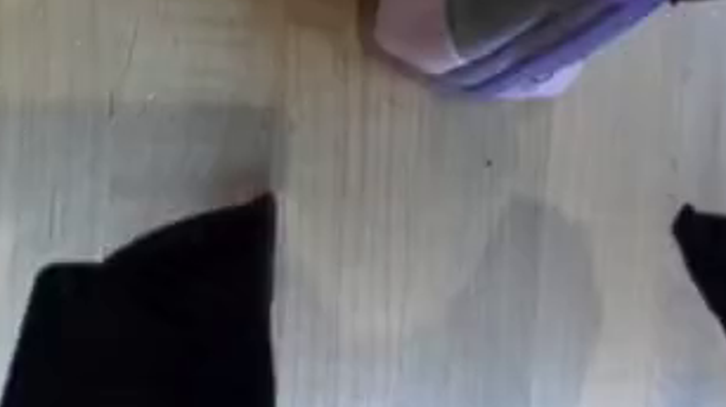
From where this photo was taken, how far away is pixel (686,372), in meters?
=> 0.30 m.
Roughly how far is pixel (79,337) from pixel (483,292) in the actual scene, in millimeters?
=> 162 mm.
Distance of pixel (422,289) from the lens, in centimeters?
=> 27 cm.
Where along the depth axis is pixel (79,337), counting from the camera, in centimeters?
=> 14 cm.
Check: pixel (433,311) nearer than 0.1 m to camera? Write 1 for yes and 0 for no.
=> 0
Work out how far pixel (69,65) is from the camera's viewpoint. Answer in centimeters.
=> 24 cm.
